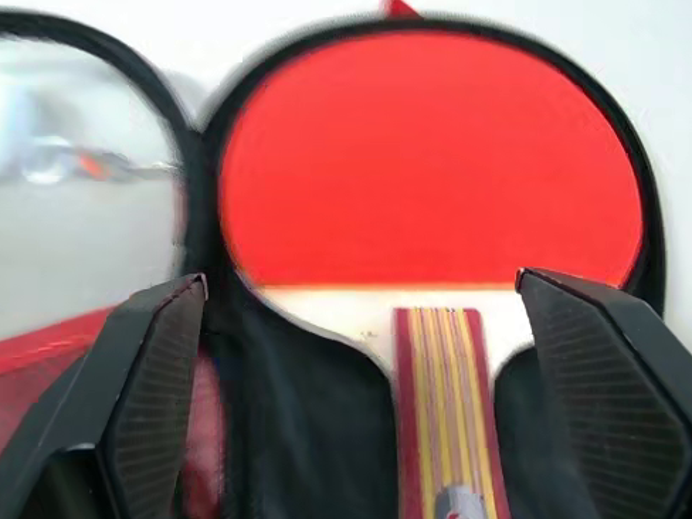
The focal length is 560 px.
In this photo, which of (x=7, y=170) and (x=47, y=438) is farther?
(x=7, y=170)

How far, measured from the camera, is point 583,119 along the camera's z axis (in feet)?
0.788

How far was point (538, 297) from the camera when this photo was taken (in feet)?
0.340

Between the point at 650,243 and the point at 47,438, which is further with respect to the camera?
the point at 650,243

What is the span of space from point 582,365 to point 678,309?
0.477ft

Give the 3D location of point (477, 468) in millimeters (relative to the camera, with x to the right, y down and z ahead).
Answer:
(35, 56, 156)

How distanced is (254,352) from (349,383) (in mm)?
32

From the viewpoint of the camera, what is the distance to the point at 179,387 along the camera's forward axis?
0.085 meters

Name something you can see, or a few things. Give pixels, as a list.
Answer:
- paddle (424, 186)

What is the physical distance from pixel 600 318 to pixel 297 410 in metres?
0.114

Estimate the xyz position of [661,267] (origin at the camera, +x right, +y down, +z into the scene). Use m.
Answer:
(0.114, 0.003, 0.210)

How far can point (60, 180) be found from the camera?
0.732ft

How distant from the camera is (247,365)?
0.582 ft

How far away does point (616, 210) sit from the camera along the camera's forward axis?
21.4cm

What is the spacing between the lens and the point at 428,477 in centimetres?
15.5

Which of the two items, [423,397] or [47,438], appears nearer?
[47,438]

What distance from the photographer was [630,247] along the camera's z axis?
20.6 cm
